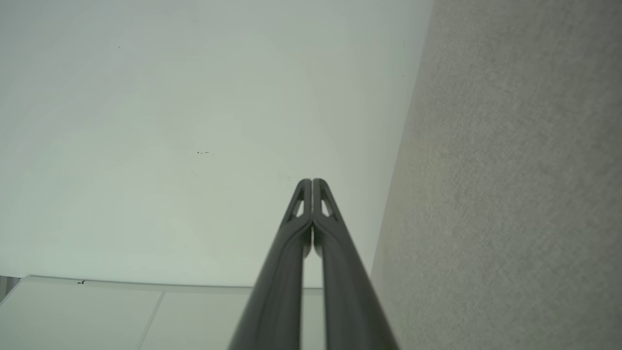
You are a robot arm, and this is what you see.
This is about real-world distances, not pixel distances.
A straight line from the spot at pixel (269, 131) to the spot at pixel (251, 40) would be 18.2 cm long.
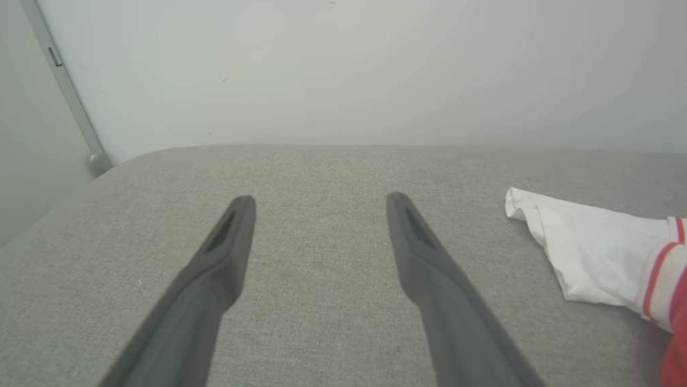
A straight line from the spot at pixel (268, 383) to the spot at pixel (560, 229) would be 22.7 cm long.
